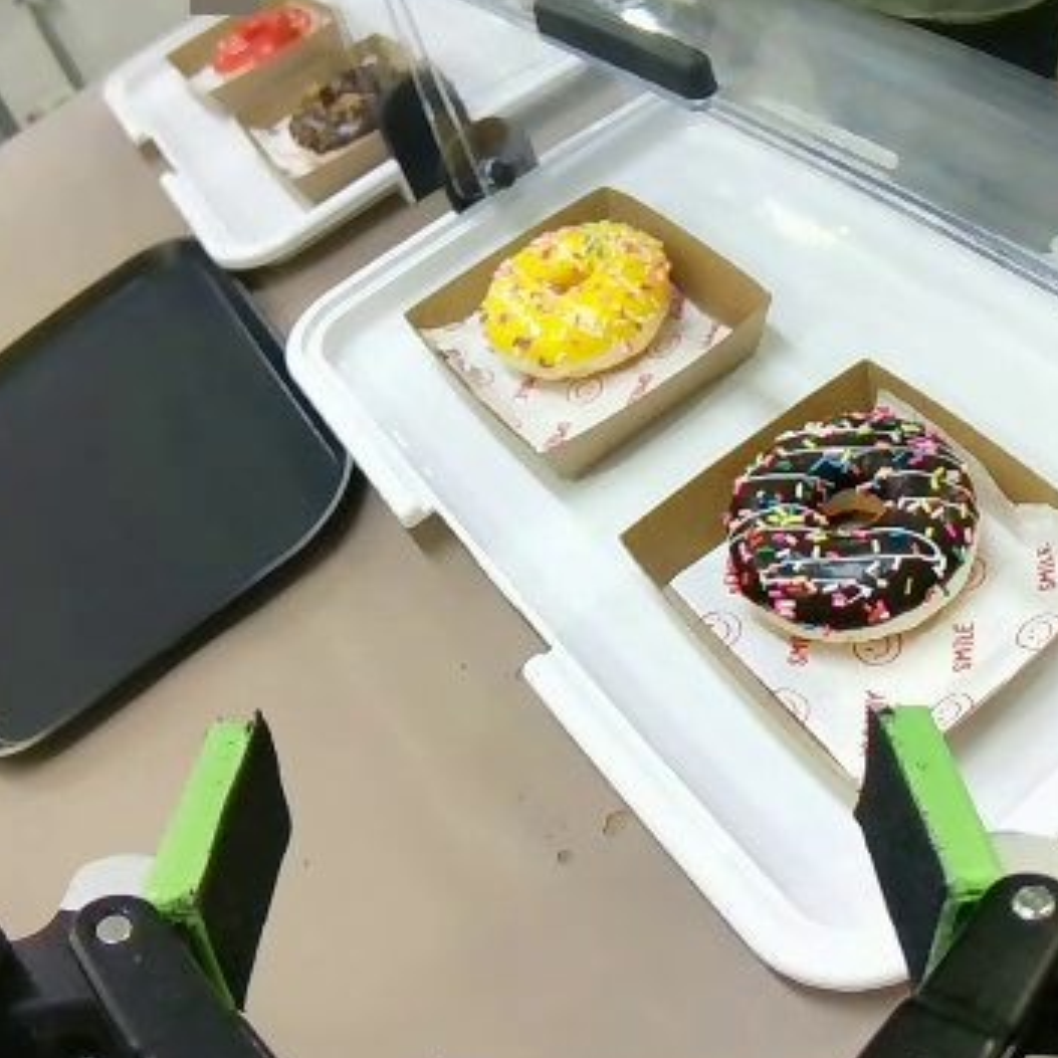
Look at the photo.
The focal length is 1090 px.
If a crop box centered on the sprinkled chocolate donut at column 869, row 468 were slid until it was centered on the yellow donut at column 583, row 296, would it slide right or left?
left
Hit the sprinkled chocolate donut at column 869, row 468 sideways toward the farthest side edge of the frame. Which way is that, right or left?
left
